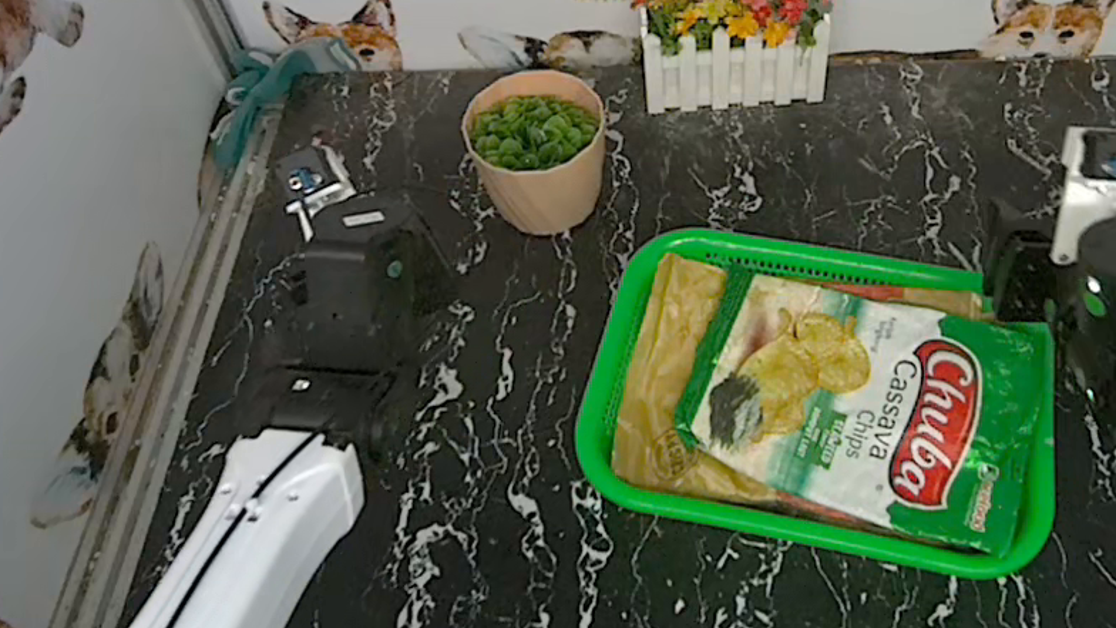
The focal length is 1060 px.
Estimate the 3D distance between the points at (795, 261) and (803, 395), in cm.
13.6
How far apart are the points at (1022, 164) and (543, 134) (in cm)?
51.9
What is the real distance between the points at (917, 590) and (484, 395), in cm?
41.6
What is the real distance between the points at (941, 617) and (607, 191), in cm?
52.0
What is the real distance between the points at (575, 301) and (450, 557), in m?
0.265
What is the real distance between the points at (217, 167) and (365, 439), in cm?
73.3
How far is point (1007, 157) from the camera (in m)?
1.162
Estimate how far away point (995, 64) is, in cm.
125.8
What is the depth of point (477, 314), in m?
1.031
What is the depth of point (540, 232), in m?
1.082
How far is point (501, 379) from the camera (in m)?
0.991
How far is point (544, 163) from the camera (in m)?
1.003
